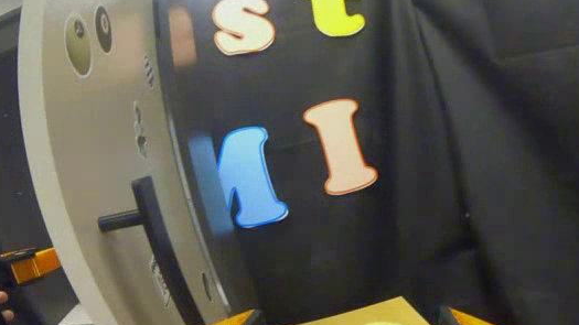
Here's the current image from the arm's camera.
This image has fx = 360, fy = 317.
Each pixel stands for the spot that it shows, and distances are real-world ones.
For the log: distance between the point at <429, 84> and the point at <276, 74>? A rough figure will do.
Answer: 46 centimetres
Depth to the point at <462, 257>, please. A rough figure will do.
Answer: 95 centimetres
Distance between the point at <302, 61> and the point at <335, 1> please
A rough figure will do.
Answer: 28 centimetres
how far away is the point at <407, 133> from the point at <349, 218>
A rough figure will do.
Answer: 34 centimetres
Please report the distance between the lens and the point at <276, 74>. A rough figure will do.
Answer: 102 centimetres
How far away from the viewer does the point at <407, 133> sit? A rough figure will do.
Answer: 102 centimetres
